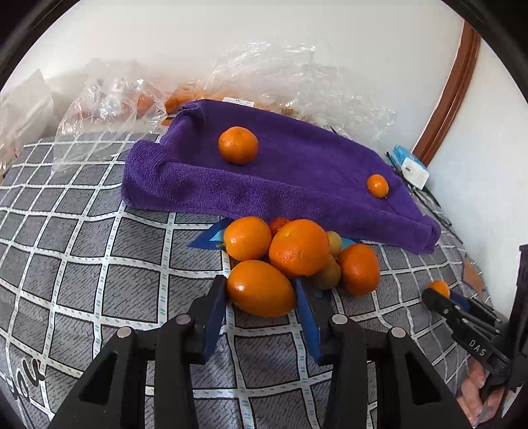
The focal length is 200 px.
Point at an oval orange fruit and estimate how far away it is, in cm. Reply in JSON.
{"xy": [259, 289], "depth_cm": 10.3}
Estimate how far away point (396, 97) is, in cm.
38.8
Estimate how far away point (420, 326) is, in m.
0.139
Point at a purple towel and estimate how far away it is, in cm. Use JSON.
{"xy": [307, 172], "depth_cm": 24.5}
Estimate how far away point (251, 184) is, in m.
0.146
